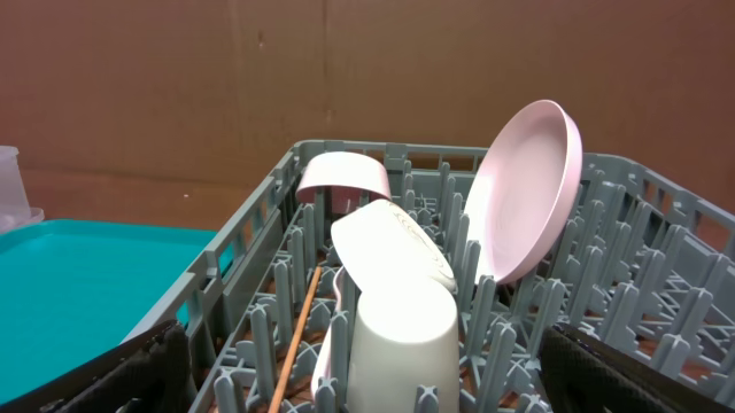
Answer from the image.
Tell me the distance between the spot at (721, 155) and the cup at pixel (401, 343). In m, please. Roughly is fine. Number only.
0.63
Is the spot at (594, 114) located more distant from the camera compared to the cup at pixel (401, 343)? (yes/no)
Yes
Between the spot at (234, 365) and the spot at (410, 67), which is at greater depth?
spot at (410, 67)
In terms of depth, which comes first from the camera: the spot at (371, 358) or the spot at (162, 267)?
spot at (371, 358)
